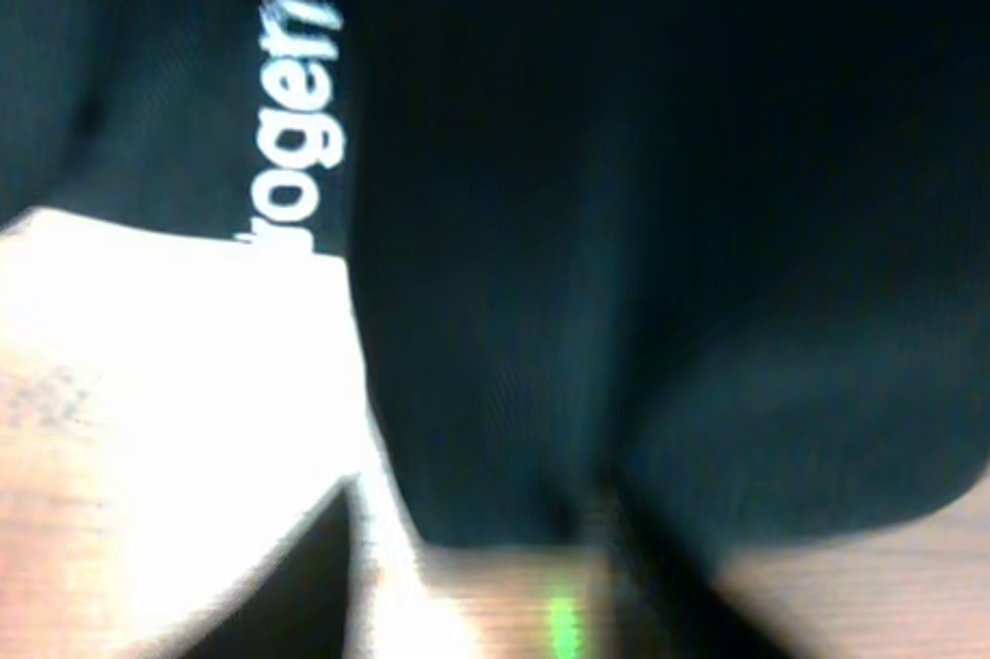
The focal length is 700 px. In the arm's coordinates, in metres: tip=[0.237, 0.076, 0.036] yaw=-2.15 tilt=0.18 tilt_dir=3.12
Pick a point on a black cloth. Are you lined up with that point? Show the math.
Black cloth: at (748, 184)
Spot straight below the gripper: (456, 350)
Gap right in the image ≈ 0.050 m
Gap up in the image ≈ 0.028 m
Image right, in the arm's axes = (cos(yaw), sin(yaw)) = (cos(-2.15), sin(-2.15)) = (-0.547, -0.837)
Image up, in the arm's axes = (-sin(yaw), cos(yaw)) = (0.837, -0.547)
Move = gap right · image right + gap up · image up = 0.050 · (-0.547, -0.837) + 0.028 · (0.837, -0.547) = (-0.004, -0.057) m
Target = tip + move = (0.237, 0.076) + (-0.004, -0.057) = (0.233, 0.019) m
Distance to move = √((-0.004)² + (-0.057)²) = 0.057 m
Lined up (within 0.02 m)? 0.057 ≥ 0.02, so no
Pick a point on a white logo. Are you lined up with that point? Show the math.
White logo: at (297, 83)
Spot straight below the gripper: (456, 350)
Gap right in the image ≈ -0.021 m
Gap up in the image ≈ 0.049 m
Image right, in the arm's axes = (cos(yaw), sin(yaw)) = (cos(-2.15), sin(-2.15)) = (-0.547, -0.837)
Image up, in the arm's axes = (-sin(yaw), cos(yaw)) = (0.837, -0.547)
Move = gap right · image right + gap up · image up = -0.021 · (-0.547, -0.837) + 0.049 · (0.837, -0.547) = (0.053, -0.009) m
Target = tip + move = (0.237, 0.076) + (0.053, -0.009) = (0.290, 0.067) m
Distance to move = √(0.053² + (-0.009)²) = 0.054 m
Lined up (within 0.02 m)? 0.054 ≥ 0.02, so no
